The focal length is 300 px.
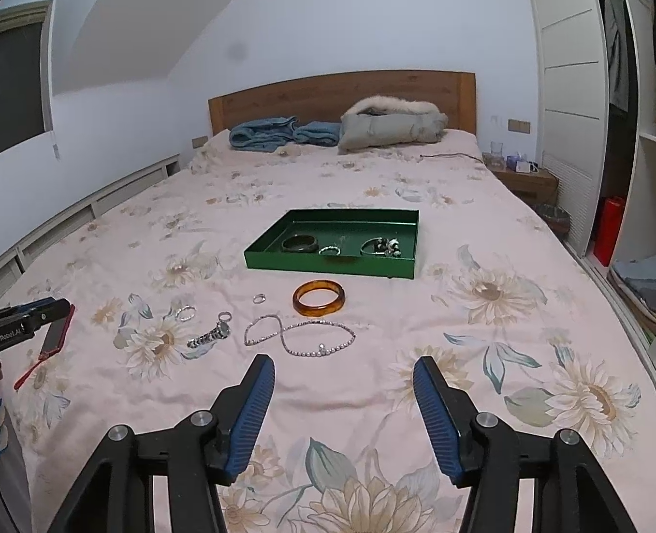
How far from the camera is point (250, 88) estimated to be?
72.57 inches

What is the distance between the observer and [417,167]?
1.111 metres

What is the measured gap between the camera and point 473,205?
0.707 metres

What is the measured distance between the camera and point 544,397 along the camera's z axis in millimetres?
223

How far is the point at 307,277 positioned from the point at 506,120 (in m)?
1.892

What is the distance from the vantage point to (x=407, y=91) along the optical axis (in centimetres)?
159.9

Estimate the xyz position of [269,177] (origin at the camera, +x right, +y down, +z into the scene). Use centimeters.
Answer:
(-24.7, -37.1, 119.3)

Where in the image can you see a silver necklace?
(300, 335)

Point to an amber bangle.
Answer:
[319, 296]

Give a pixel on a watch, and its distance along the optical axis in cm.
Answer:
[211, 335], 39.0 cm

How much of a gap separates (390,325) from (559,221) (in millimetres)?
1504

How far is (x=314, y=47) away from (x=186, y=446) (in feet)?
7.126

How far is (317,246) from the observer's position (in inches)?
22.66

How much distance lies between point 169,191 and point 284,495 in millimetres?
1476

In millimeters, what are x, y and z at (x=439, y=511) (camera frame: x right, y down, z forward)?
(87, 195, 166)

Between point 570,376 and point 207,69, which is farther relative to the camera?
point 207,69

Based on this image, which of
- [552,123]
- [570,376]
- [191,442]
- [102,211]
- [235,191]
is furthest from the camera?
[102,211]

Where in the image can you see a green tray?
[331, 264]

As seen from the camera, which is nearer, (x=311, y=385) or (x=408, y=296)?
(x=311, y=385)

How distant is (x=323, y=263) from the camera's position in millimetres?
489

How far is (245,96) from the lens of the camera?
1.860m
